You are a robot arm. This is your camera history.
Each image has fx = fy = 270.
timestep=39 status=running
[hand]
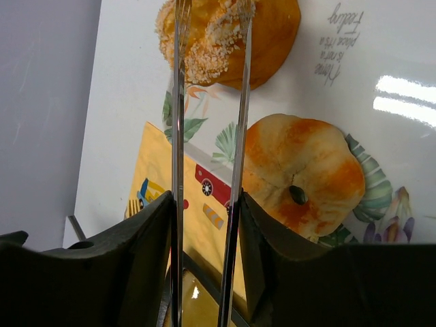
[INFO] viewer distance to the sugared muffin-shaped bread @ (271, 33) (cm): 22.5
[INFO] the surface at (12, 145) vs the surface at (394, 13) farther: surface at (12, 145)
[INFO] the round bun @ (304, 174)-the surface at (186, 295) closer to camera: round bun @ (304, 174)
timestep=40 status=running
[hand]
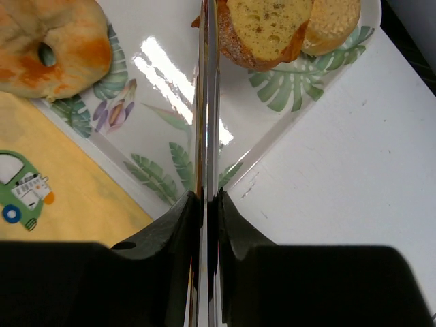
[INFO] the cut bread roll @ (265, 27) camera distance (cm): 15.8
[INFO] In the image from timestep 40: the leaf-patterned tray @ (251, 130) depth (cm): 27.2
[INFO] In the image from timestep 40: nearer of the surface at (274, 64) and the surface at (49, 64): surface at (274, 64)
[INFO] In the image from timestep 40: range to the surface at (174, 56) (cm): 25.8
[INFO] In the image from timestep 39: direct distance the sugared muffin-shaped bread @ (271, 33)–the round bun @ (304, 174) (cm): 12.2
